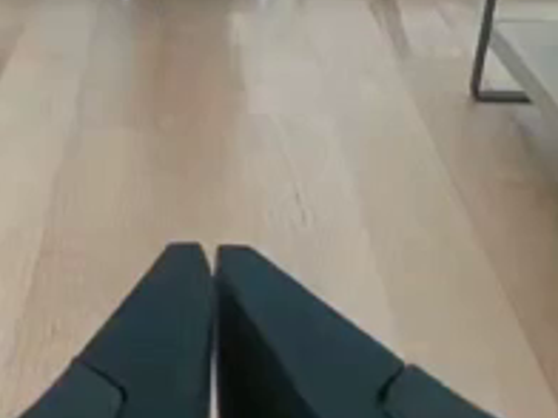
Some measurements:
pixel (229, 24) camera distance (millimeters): 692
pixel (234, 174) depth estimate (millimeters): 495
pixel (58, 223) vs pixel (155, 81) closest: pixel (58, 223)
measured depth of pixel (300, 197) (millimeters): 478
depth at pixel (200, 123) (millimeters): 548
